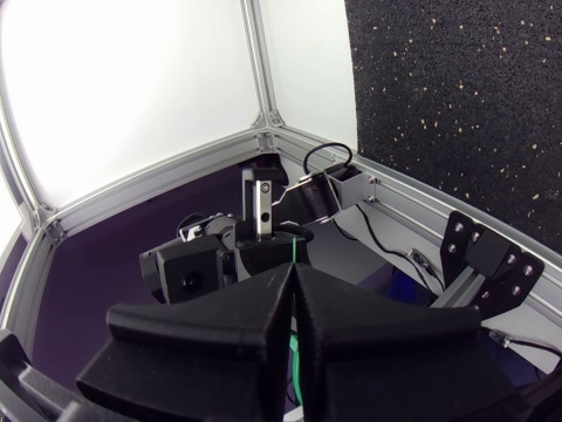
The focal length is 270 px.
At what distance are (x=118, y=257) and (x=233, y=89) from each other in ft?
7.12

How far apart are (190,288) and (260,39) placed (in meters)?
0.67

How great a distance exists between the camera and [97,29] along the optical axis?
42.5 cm

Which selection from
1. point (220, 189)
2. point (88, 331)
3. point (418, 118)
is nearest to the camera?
point (418, 118)

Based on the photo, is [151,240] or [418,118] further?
[151,240]

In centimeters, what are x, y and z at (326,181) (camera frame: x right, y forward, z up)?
(7.5, 43.6, 4.9)

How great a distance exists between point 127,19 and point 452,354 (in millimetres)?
774

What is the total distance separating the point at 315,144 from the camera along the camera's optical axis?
0.57 metres

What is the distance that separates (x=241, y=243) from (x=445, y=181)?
31.1cm

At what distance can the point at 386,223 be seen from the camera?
0.51 meters

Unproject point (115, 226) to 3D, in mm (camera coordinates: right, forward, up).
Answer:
(-1806, 2498, -192)

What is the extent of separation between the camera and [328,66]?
18.09 inches

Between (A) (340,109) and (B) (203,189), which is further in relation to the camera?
(B) (203,189)

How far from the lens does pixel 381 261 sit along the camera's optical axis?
1.62 metres

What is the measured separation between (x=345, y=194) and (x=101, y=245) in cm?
270.5

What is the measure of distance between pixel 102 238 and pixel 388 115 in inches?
113.68

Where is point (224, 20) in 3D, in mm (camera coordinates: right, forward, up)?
(-163, 575, 510)

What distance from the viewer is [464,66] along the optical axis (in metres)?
0.22

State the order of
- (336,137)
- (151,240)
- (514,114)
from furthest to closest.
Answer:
(151,240), (336,137), (514,114)

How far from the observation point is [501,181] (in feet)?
0.80

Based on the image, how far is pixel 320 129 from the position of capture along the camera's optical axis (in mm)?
588

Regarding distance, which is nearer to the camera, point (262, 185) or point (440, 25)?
point (262, 185)

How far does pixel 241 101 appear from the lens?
71.3cm
